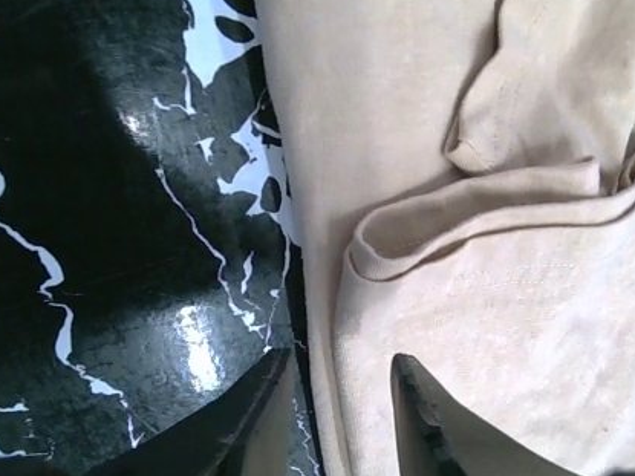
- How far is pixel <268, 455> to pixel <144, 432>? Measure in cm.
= 6.8
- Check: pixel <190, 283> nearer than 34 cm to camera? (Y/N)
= Y.
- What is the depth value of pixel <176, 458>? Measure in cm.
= 7.8
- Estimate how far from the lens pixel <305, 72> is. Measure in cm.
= 14.6
